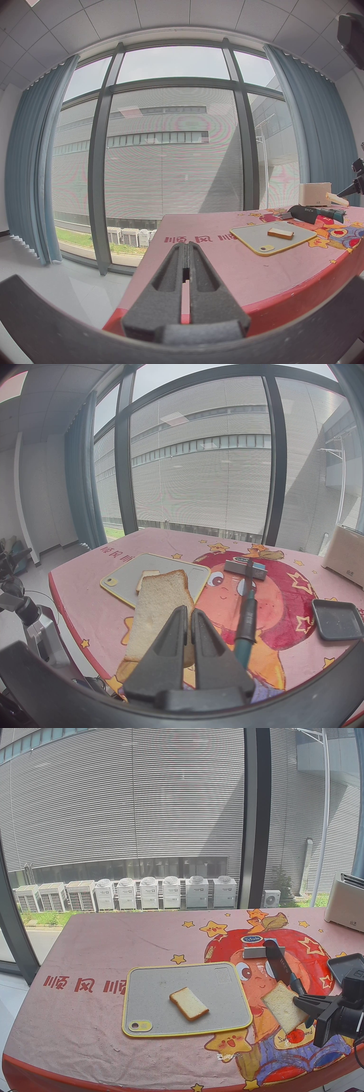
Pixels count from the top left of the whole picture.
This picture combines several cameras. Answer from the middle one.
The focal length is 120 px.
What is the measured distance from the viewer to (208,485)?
0.868m

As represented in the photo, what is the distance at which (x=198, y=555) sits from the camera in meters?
0.419

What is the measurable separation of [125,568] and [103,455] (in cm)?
194.7

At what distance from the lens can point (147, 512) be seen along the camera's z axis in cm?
133.4

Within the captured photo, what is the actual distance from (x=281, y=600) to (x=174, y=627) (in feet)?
0.901

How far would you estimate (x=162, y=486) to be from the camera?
3.585 feet

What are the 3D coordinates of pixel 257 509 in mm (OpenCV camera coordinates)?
(519, -258, 756)

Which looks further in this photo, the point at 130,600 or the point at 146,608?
the point at 130,600

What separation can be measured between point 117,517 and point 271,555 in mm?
1846

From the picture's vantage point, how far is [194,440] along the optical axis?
771 mm

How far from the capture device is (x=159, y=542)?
21.25 inches

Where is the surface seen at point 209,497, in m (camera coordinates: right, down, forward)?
(0.214, -0.376, 0.905)

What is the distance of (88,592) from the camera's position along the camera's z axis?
0.268m

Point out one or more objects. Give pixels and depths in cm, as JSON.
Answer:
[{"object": "slice", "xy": [160, 605], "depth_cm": 9.5}]

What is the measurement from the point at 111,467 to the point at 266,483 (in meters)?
1.766

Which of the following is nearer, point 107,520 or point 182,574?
point 182,574

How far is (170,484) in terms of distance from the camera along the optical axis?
1.040m

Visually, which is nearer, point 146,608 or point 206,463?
point 146,608
